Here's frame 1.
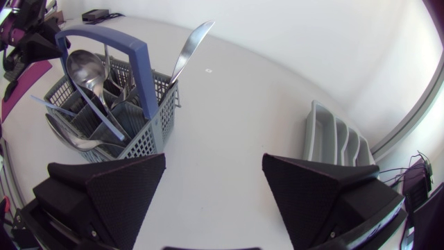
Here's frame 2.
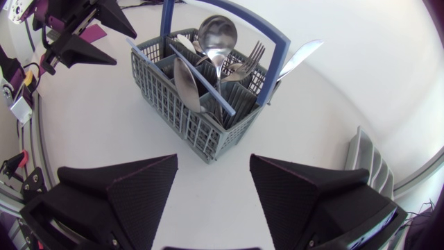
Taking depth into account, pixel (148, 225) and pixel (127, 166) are 3.5 centimeters apart.
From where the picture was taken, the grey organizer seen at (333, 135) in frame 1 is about 33.4 centimeters away.
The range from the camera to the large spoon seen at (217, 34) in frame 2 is 14.8 centimeters.
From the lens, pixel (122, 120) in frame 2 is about 27.5 centimeters away.
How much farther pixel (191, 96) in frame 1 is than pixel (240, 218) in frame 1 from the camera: 15.6 centimeters.
